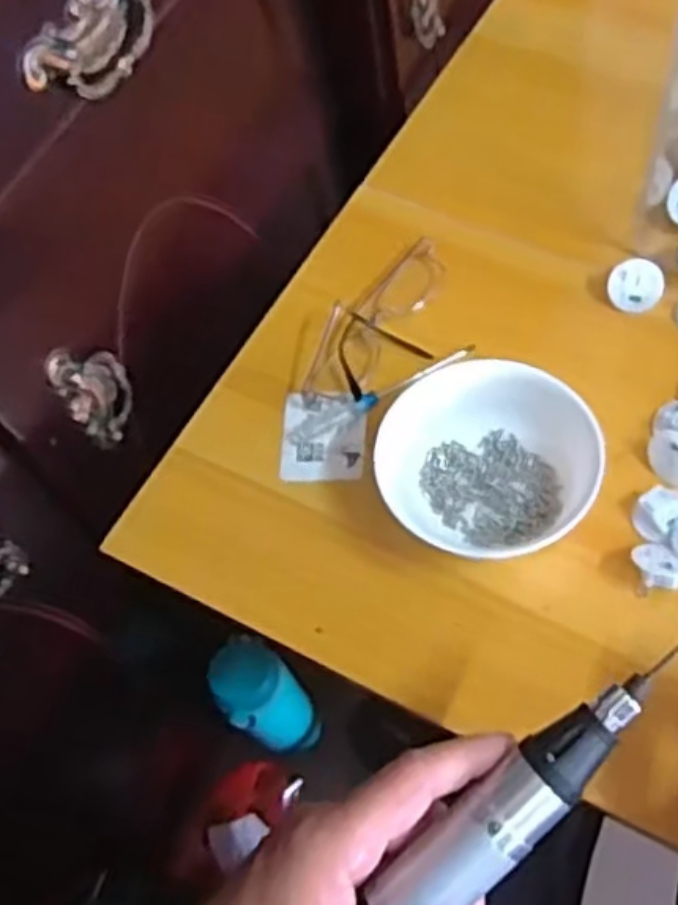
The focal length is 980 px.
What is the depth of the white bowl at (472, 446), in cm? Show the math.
Edge pixels: (372, 459), (605, 459)
Real span: about 12.5 cm
Apparent span = 605 - 372 = 233 px
Depth = focal length * real span / apparent span = 980 * 12.5 / 233 = 52.6 cm
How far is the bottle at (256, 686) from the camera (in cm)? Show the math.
Edge pixels: (229, 637), (310, 747)
Real span: about 11.7 cm
Apparent span = sqrt((310 - 229)^2 + (747 - 637)^2) = 137 px
Depth = focal length * real span / apparent span = 980 * 11.7 / 137 = 83.7 cm
